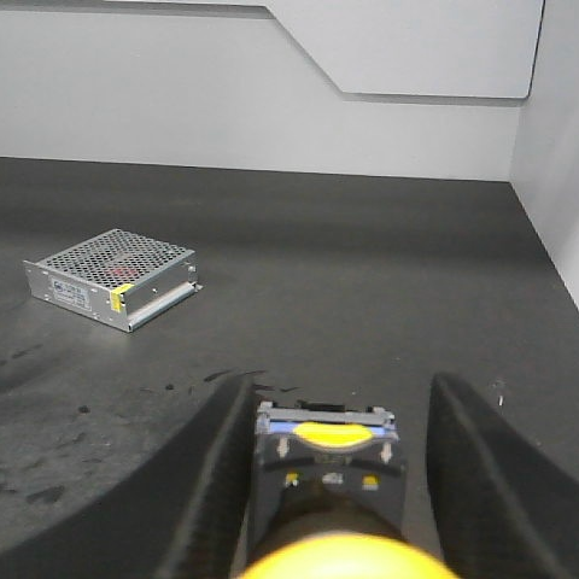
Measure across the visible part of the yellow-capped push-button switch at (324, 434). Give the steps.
Physical size ≈ 1.4 cm
Opposite edges: (294, 433), (371, 436)
Size in pixels = √((371 − 294)² + (436 − 433)²) = 77 px
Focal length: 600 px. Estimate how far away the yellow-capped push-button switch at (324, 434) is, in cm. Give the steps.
Depth = focal length × physical size / size in pixels = 600 × 1.4 / 77 = 10.9 cm
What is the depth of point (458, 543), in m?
0.097
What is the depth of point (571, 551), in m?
0.063
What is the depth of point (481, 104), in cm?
88.0
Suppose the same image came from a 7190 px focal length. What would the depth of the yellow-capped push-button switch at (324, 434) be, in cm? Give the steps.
Depth = focal length × physical size / size in pixels = 7190 × 1.4 / 77 = 130.7 cm
